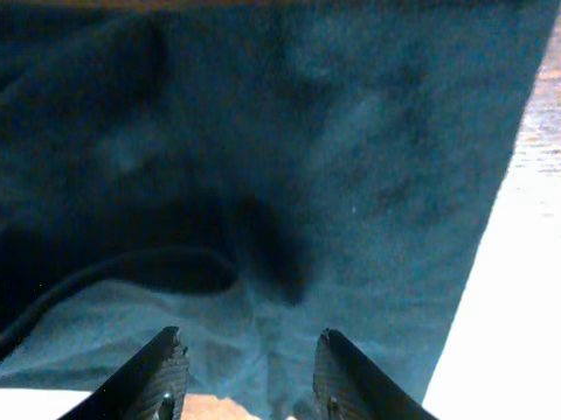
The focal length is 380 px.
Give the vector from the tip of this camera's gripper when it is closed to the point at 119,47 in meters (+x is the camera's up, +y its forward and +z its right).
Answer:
(0.071, -0.012, -0.029)

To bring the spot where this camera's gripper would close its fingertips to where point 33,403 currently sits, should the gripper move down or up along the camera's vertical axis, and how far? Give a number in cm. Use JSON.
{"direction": "down", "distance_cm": 5.6}

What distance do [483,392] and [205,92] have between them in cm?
18.5

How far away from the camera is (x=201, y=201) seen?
10.2cm

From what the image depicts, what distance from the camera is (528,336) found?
0.164 m

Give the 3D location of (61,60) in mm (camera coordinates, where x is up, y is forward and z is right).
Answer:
(35, 84, -51)

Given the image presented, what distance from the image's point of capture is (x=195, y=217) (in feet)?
0.343

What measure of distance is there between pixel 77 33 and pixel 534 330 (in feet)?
0.629

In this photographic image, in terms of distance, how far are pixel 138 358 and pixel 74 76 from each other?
66 millimetres

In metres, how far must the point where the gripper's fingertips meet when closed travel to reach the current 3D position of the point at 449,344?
0.107

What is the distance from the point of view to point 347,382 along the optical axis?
7.2cm

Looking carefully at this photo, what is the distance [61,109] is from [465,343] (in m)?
0.171

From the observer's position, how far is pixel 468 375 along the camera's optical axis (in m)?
0.175

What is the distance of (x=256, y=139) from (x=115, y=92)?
0.036 meters

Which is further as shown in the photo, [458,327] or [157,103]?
[458,327]

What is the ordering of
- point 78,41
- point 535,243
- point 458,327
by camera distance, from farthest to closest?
1. point 458,327
2. point 535,243
3. point 78,41

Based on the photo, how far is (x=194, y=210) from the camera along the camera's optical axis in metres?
0.104

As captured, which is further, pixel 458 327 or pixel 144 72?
pixel 458 327

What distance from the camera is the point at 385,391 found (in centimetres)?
6.3

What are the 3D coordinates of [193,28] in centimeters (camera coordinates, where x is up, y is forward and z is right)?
(3.9, 7.9, -1.9)

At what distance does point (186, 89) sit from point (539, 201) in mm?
117

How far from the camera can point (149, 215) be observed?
0.104 m

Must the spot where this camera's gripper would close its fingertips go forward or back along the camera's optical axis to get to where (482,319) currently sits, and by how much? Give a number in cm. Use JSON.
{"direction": "forward", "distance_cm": 6.2}

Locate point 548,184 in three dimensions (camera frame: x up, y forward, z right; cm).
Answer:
(0.8, 12.7, 8.5)

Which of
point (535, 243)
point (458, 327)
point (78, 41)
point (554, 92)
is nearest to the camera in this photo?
point (78, 41)

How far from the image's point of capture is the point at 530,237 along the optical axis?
0.449 feet

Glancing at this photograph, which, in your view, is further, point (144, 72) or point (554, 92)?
point (554, 92)
